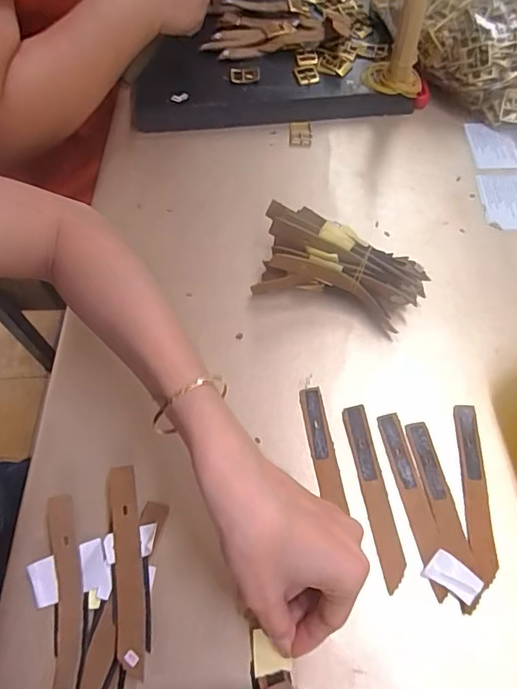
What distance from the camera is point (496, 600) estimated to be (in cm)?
30.0

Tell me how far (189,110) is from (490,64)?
1.034 feet

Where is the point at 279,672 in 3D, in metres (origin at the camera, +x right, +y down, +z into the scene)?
(0.013, 0.197, 0.285)

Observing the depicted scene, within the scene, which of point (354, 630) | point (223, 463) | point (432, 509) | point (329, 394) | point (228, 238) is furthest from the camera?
point (228, 238)

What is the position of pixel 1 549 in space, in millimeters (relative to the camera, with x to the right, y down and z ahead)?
(-199, 160, 375)

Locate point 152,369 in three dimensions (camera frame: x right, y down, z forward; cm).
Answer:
(-6.3, 1.5, 28.5)

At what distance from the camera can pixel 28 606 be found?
310 mm

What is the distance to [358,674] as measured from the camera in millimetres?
286

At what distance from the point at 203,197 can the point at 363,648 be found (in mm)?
401

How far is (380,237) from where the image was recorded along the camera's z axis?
44.5 centimetres

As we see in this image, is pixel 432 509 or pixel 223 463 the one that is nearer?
pixel 223 463

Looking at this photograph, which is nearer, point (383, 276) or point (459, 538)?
point (459, 538)

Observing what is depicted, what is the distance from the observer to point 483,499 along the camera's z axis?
1.076 ft

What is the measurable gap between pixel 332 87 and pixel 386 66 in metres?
0.062

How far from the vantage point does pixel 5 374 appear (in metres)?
1.178

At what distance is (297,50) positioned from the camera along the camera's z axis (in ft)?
1.731

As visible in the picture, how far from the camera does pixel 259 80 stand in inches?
20.47

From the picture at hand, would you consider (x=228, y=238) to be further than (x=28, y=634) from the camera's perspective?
Yes

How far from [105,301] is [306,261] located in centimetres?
16.5

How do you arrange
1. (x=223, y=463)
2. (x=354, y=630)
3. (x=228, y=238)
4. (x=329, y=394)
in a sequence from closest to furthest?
(x=223, y=463)
(x=354, y=630)
(x=329, y=394)
(x=228, y=238)

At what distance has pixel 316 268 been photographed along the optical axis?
0.388 meters

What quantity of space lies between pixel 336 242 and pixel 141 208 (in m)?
0.200

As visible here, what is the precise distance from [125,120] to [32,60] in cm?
11.3
